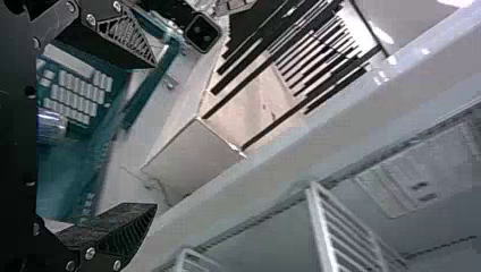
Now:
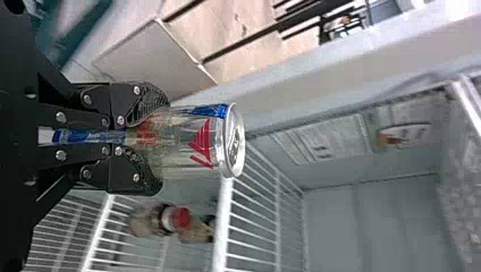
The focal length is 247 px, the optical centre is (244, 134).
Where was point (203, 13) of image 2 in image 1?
[235, 107]
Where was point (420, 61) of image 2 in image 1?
out of view
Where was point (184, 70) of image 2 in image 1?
[225, 160]
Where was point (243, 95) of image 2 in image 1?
[314, 131]
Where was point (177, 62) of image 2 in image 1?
[218, 153]
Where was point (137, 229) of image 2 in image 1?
out of view
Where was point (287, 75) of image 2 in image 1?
[360, 95]
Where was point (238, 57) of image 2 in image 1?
[274, 140]
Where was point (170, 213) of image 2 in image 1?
out of view
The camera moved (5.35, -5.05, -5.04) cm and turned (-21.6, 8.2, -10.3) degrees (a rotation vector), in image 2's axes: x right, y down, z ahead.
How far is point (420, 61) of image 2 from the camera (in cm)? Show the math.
In image 1: out of view, so can't triangulate
Depth ≈ 26.6 cm
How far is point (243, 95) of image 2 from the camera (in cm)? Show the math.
In image 1: (314, 131)
Lens distortion: small
With the camera's turn undone = (314, 131) rotated by (21.6, -8.2, 10.3) degrees = (288, 45)
Shift in y = 45 - 95 = -50 px
Pixels from centre = 45 - 134 = -89 px
Depth = (focal length × move down - pixels from centre × move ahead) / shift = (247 × (-5.05) - (-89) × (-5.04)) / (-50) = (-1247.35 - 448.56) / (-50) = -1695.91 / (-50) = 33.9 cm
